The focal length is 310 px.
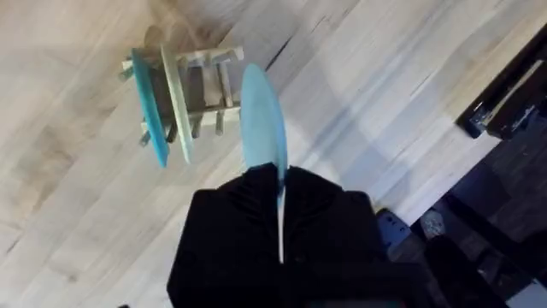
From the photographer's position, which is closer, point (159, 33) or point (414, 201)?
point (159, 33)

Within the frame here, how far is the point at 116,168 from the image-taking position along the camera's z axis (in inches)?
14.94

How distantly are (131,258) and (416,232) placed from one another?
1689 millimetres

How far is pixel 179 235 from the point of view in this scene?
0.434 m

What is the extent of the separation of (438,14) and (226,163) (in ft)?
1.049

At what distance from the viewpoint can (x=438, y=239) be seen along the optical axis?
1773mm

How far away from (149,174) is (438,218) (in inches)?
68.88

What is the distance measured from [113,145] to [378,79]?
334 millimetres

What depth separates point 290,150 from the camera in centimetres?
41.4

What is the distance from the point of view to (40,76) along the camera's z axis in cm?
32.7

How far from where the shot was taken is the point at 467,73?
41.9 centimetres

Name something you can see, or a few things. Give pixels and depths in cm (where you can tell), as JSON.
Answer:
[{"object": "cream plate", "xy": [175, 102], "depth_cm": 24.5}, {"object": "light blue plate", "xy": [262, 120]}, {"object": "rack", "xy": [205, 94], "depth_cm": 36.5}]

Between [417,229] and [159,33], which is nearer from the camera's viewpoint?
[159,33]

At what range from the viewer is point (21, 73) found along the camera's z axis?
322 millimetres

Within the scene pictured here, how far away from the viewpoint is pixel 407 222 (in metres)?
0.503

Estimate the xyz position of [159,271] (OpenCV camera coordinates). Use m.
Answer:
(-0.170, 0.176, 0.451)

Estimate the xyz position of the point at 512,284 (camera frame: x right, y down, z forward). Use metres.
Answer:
(1.534, 0.882, 2.036)

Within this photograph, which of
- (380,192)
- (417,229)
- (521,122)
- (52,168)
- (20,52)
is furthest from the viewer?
(417,229)
